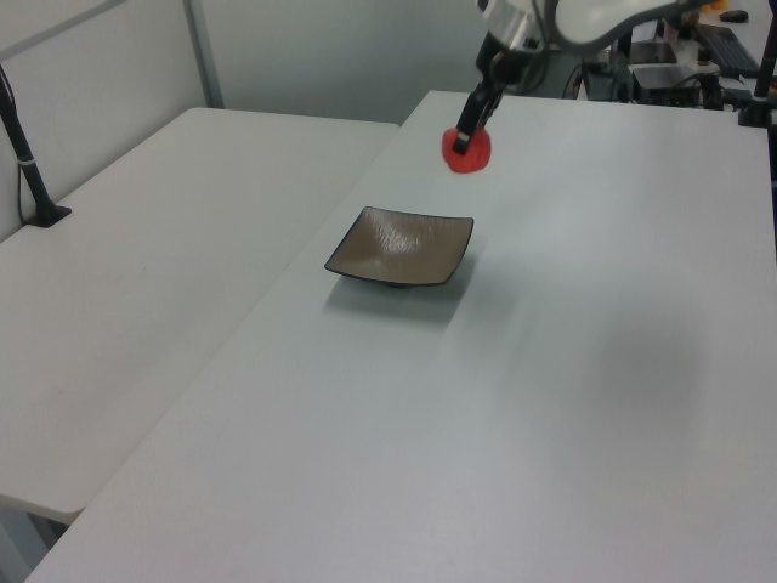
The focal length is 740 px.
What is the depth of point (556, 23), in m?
0.888
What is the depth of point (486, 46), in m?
1.042
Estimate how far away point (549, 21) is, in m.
0.900
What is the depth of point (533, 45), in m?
1.001
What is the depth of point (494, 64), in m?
1.040
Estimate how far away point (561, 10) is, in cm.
87.6
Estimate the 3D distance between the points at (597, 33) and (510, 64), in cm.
17.8
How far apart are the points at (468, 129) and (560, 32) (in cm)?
22.2
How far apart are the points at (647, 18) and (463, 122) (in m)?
0.302
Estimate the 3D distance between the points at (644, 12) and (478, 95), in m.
0.261
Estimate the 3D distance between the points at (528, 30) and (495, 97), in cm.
11.4
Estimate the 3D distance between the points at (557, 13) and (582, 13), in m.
0.030
